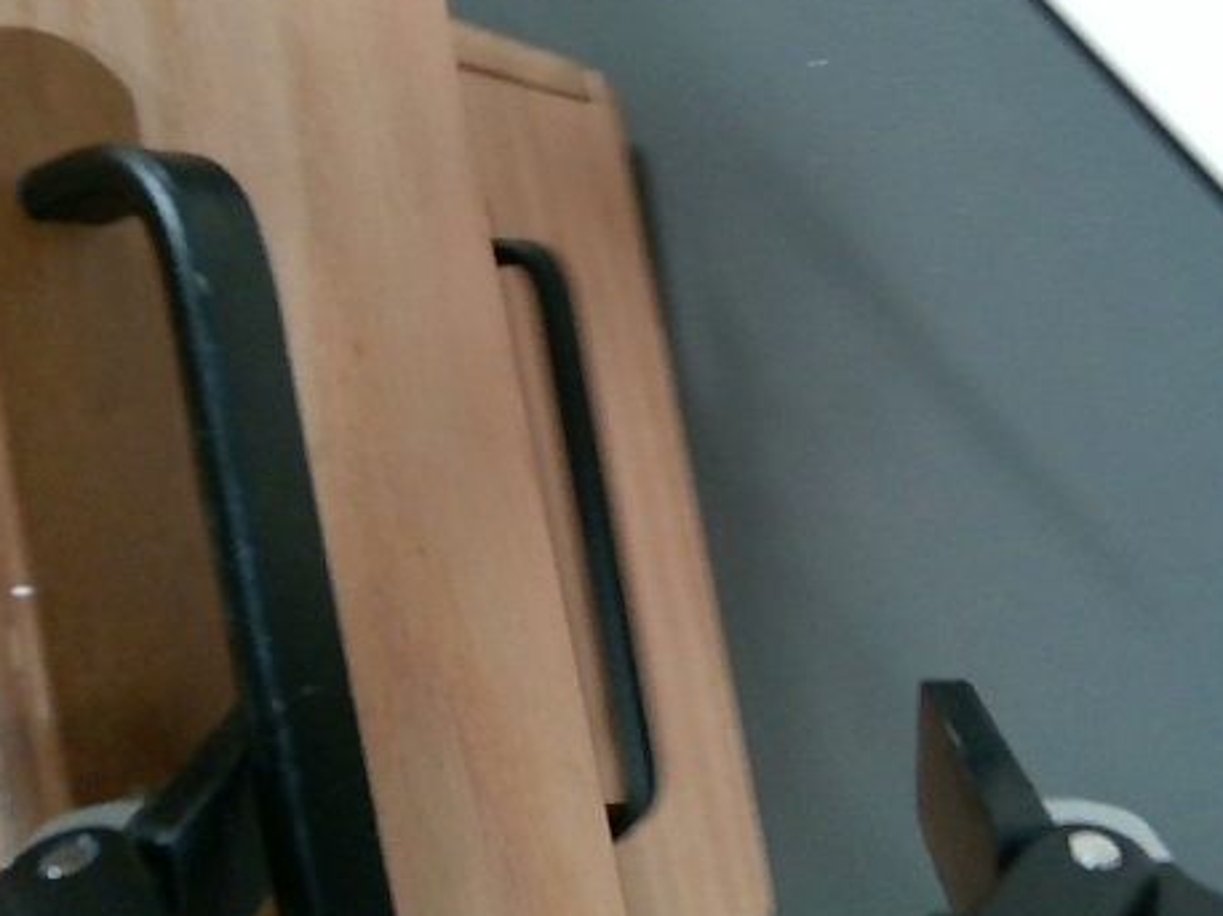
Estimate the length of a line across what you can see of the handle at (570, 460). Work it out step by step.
Real size ≈ 16.8 cm
Endpoints: (526, 240), (642, 816)
Size in the image = √((642 − 526)² + (816 − 240)²) = 588 px
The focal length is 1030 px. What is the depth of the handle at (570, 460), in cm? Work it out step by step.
Distance = focal length × real size ÷ size in the image = 1030 × 16.8 ÷ 588 = 29.4 cm
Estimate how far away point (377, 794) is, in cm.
17.2
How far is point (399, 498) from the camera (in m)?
0.192
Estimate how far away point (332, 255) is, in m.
0.191
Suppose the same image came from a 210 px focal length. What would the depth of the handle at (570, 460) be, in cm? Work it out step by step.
Distance = focal length × real size ÷ size in the image = 210 × 16.8 ÷ 588 = 6.0 cm
